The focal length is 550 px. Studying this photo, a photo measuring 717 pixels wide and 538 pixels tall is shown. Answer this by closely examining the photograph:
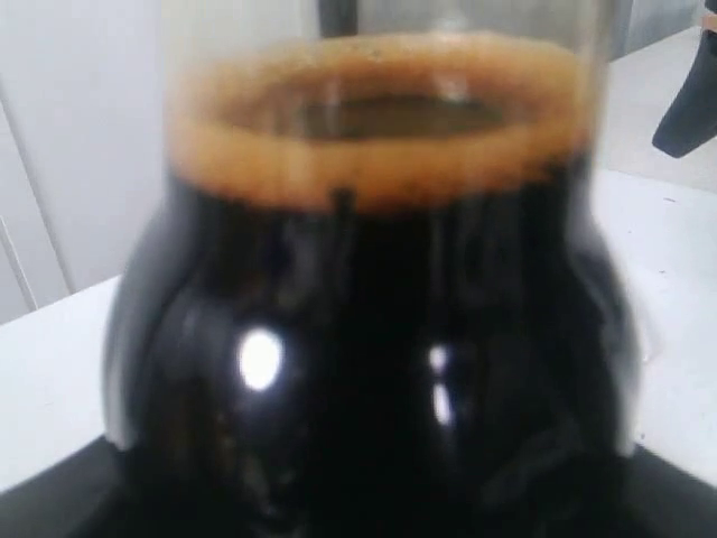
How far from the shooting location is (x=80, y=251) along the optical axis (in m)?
0.96

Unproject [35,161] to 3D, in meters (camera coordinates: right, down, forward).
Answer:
(-0.503, -0.129, 0.873)

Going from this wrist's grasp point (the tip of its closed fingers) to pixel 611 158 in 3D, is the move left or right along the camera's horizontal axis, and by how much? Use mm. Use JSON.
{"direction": "right", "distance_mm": 340}

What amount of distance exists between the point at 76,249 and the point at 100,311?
49.4 centimetres

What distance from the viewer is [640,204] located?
2.039 feet

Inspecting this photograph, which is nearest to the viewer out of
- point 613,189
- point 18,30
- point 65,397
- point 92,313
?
point 65,397

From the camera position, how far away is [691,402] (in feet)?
1.20

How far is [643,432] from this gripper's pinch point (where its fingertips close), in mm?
302

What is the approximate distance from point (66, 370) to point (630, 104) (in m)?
0.92

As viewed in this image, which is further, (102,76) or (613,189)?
(102,76)

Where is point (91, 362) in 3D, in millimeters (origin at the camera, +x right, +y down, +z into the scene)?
(-221, 99, 464)

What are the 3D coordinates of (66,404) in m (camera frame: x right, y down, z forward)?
(-0.220, 0.121, 0.423)

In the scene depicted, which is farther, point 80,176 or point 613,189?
point 80,176

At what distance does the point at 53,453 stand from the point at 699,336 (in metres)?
0.47

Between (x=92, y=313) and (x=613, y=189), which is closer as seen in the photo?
(x=92, y=313)

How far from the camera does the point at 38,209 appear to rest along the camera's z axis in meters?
0.89

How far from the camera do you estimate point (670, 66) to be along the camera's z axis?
1141 millimetres

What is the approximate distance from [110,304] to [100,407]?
143 mm

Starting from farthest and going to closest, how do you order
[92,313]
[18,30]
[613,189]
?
[18,30], [613,189], [92,313]

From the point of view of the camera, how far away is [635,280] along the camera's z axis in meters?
0.49

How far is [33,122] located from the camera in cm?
85.5

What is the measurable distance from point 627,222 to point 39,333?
23.14 inches

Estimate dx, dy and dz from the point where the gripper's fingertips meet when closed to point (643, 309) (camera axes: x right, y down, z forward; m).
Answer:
(0.232, 0.022, 0.334)

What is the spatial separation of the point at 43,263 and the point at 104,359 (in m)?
0.57

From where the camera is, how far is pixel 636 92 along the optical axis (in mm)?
1009

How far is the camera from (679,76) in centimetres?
106.8

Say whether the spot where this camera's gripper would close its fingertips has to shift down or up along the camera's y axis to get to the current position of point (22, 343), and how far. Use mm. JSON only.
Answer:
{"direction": "down", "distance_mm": 56}
